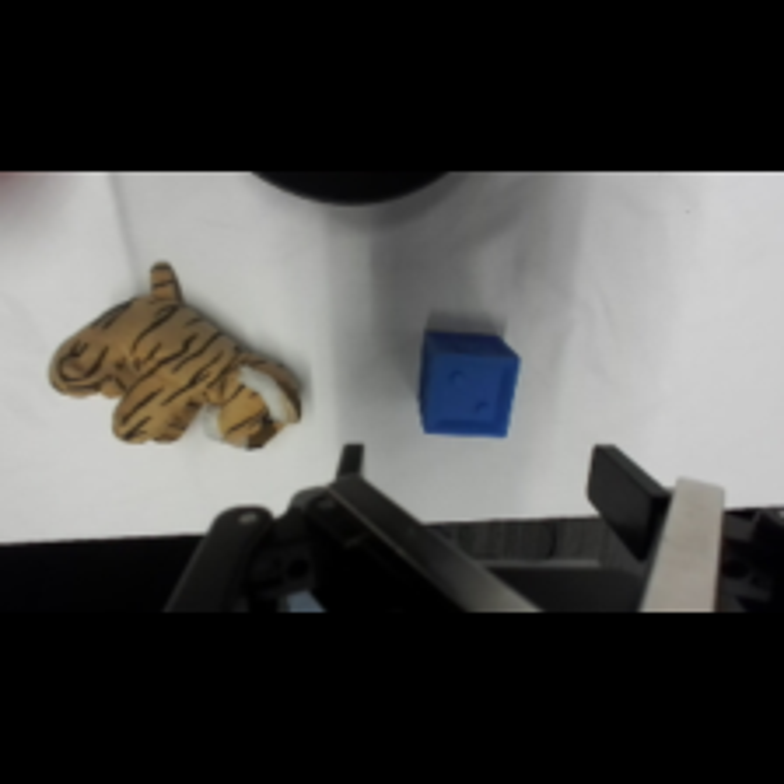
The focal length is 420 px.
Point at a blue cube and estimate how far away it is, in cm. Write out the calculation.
Position in the image: (470, 383)
Endpoints: (421, 385), (516, 385)
Size in pixels = 516 - 421 = 95 px
Physical size ≈ 5.8 cm
Distance from the camera = focal length × physical size / size in pixels = 420 × 5.8 / 95 = 25.6 cm
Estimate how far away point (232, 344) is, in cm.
27.6
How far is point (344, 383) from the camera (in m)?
0.309
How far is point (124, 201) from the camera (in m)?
0.262
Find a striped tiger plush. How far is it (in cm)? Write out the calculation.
Position in the image: (166, 362)
Endpoints: (129, 439), (222, 335)
Size in pixels = √((222 - 129)² + (439 - 335)²) = 140 px
Physical size ≈ 8.1 cm
Distance from the camera = focal length × physical size / size in pixels = 420 × 8.1 / 140 = 24.3 cm
